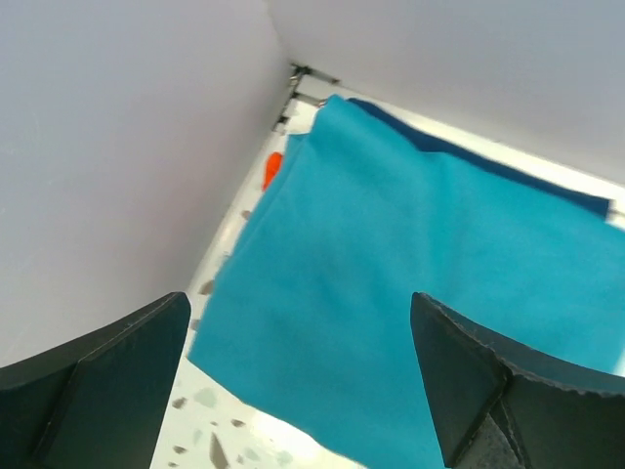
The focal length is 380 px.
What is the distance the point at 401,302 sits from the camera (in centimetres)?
26.8

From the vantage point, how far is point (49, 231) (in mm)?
233

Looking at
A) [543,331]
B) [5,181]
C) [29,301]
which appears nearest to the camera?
[5,181]

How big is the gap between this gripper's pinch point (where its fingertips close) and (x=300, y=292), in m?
0.122

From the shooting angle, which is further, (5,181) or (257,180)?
(257,180)

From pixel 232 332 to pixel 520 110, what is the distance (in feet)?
0.893

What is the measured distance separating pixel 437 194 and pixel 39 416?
0.873 ft

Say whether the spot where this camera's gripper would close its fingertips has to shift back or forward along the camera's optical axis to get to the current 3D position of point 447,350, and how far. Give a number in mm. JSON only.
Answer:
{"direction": "back", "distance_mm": 41}

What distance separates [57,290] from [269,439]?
0.202 meters

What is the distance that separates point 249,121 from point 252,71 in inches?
1.88

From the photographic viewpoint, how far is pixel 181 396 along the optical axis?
34.2 cm

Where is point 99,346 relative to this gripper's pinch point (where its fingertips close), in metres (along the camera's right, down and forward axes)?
(-0.045, 0.002, -0.057)

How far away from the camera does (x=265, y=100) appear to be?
1.274 feet

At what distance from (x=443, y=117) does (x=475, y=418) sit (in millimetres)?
314

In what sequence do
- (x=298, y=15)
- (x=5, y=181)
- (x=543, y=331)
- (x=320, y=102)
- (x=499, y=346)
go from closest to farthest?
1. (x=499, y=346)
2. (x=5, y=181)
3. (x=543, y=331)
4. (x=298, y=15)
5. (x=320, y=102)

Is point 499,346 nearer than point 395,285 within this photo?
Yes

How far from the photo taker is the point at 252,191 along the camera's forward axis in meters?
0.388

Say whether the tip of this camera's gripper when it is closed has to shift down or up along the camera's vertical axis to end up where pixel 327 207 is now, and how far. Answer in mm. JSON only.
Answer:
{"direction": "up", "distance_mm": 46}

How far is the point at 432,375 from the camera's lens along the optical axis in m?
0.121

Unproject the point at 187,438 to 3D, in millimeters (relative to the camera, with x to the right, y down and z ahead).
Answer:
(-117, 178, 334)

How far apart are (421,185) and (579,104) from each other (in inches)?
4.59

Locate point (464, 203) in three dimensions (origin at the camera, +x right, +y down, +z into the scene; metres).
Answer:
(0.110, -0.026, 0.287)

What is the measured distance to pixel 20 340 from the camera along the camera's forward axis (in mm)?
247

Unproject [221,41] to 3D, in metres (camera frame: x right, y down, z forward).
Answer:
(-0.077, -0.155, 0.299)

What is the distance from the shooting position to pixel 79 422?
0.260 feet

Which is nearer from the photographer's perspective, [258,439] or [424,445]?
[424,445]

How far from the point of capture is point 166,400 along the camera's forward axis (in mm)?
125
